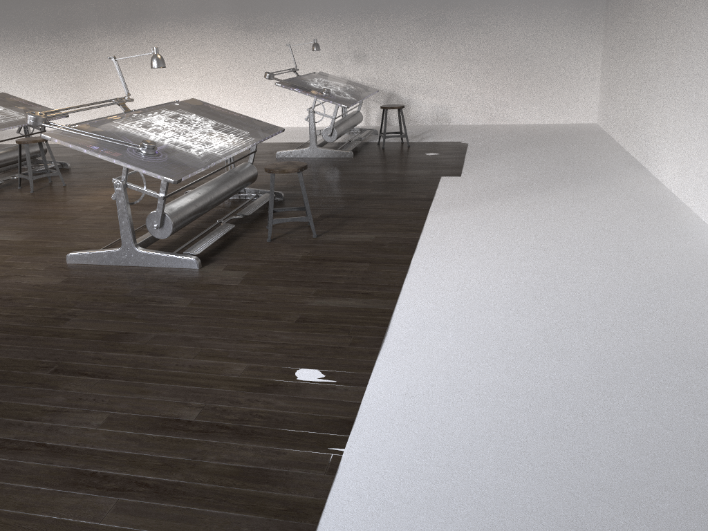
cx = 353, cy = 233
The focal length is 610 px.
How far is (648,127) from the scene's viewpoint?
615 centimetres

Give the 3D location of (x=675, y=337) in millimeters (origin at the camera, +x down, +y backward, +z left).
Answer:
(486, -2853, -1496)

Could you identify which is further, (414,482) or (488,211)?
(488,211)

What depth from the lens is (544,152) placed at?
7190mm

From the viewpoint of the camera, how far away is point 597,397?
2425 millimetres

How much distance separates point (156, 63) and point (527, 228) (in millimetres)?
3029

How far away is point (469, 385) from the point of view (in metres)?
2.54

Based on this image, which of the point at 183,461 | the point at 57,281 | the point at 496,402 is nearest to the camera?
the point at 183,461

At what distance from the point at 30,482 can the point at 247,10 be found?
348 inches

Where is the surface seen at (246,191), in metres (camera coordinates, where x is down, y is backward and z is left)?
(-0.39, -5.65, 0.99)

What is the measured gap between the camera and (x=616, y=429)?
223 cm

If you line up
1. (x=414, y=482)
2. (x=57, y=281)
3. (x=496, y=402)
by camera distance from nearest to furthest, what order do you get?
(x=414, y=482)
(x=496, y=402)
(x=57, y=281)

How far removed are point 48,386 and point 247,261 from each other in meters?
1.60

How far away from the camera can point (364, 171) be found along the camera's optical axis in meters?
6.62

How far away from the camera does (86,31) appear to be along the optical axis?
34.2 feet

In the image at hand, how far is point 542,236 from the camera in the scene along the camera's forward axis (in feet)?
14.2

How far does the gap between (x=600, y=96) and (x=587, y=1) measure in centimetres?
135

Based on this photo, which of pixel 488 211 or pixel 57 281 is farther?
pixel 488 211

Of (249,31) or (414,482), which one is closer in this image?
(414,482)

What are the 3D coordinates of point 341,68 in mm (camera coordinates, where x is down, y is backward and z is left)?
(-2620, -9698, 192)

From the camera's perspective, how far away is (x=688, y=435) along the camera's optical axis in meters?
2.17

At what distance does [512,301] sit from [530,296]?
4.9 inches

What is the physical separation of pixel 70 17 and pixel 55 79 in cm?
112
